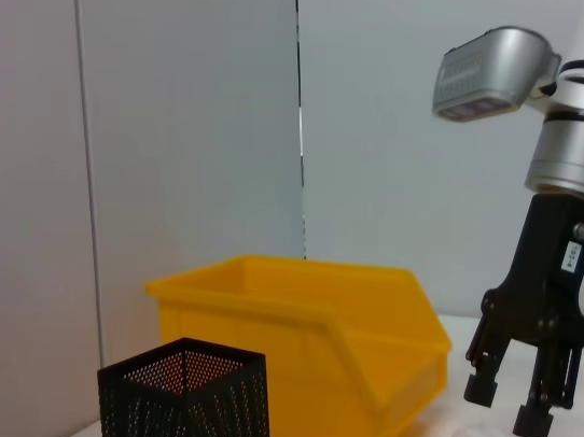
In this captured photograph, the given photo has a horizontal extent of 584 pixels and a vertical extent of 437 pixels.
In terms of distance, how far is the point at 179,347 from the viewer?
43.9cm

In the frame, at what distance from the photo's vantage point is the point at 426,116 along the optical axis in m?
0.853

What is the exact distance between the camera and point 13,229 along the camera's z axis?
0.500 meters

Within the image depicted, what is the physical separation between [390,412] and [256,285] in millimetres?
229

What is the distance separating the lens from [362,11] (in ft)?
2.835

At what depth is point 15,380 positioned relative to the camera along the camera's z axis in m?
0.508

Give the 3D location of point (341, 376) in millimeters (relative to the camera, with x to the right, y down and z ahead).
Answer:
(34, 111, 466)

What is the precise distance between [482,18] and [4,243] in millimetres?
608

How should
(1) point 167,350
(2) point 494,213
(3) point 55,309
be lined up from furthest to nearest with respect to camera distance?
(2) point 494,213 > (3) point 55,309 > (1) point 167,350

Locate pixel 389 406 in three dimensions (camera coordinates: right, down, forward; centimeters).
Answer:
(6.8, 13.1, 46.2)

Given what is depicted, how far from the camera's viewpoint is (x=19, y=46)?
49.8 cm

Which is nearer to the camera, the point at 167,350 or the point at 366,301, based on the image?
the point at 167,350

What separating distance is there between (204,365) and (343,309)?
0.670 ft

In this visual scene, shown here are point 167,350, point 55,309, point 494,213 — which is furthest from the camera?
point 494,213

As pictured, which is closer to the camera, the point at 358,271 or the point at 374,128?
the point at 358,271

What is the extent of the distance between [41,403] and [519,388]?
0.425 metres

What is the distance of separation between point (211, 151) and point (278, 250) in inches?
7.85

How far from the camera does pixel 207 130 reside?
2.346 ft

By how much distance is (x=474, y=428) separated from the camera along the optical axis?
448 mm

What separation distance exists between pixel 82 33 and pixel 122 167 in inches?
4.75

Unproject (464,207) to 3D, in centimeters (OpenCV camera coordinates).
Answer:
(22.3, -1.5, 85.1)

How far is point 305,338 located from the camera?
47.7cm

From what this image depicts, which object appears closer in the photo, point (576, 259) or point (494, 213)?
point (576, 259)
